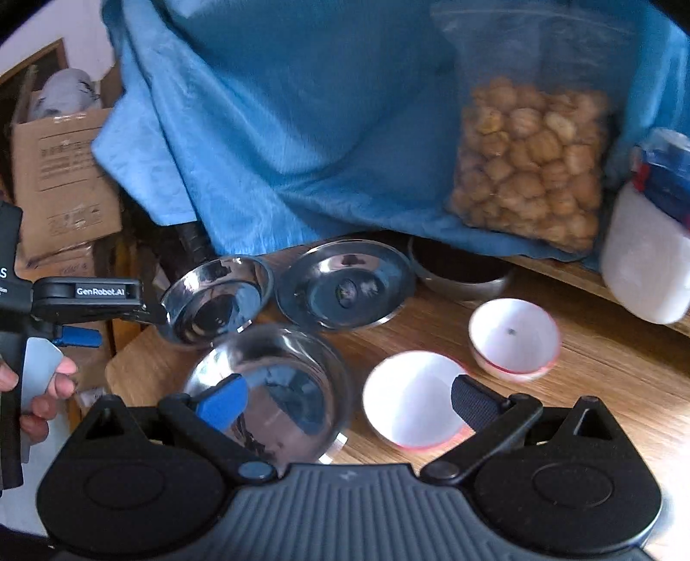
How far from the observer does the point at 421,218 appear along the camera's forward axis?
377 millimetres

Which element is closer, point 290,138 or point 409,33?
point 409,33

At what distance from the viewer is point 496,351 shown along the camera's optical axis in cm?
28.4

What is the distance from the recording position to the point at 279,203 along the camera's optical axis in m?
0.506

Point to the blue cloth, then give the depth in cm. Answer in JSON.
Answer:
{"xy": [302, 130], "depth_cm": 41.5}

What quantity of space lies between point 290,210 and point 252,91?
20.6cm

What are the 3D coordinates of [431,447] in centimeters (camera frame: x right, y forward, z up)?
(6.2, 22.4, -11.6)

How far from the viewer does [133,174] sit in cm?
33.1

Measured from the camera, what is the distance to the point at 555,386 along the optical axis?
26.9 cm

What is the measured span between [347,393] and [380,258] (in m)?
0.205

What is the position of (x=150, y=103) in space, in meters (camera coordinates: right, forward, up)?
(-0.273, 0.313, 0.265)

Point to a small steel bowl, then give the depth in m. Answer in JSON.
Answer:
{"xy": [216, 298], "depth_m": 0.414}

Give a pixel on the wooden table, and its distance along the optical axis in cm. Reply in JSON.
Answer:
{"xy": [604, 358], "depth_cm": 27.4}

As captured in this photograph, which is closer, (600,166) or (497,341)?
(600,166)

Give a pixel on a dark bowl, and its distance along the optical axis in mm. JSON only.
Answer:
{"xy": [462, 270], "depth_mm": 382}

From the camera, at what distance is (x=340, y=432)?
247mm

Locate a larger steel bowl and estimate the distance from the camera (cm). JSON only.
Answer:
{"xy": [276, 397], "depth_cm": 30.1}

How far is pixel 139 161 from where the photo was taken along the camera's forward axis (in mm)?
332

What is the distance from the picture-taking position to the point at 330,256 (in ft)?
1.469

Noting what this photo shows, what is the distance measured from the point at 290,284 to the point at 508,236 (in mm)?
275

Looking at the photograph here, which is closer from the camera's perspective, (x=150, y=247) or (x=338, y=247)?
(x=338, y=247)

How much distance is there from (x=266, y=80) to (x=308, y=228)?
245mm

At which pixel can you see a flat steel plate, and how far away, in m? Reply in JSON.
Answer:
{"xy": [343, 289], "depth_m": 0.411}
